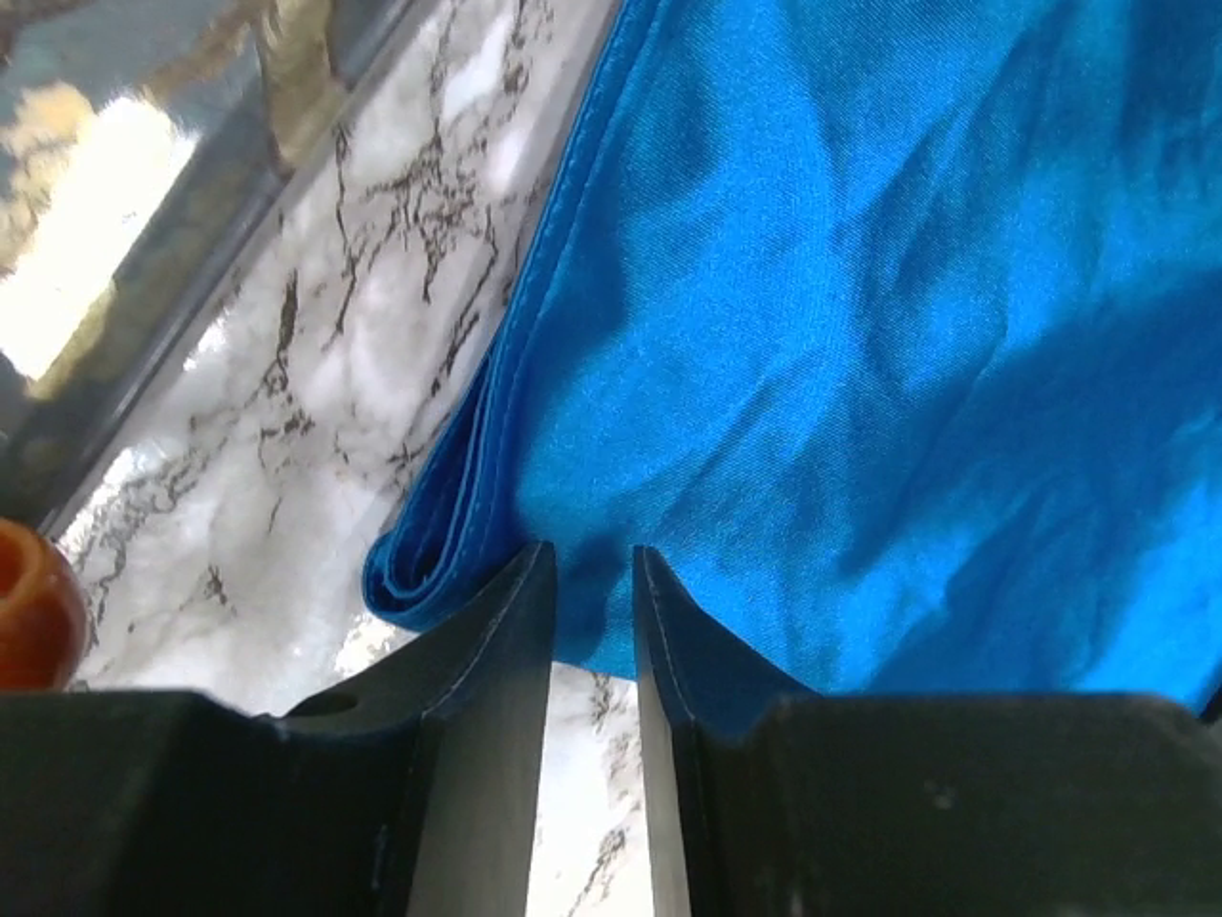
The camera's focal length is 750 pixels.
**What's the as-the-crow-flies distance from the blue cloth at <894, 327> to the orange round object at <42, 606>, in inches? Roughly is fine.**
6 in.

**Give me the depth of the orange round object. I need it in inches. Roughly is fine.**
3 in.

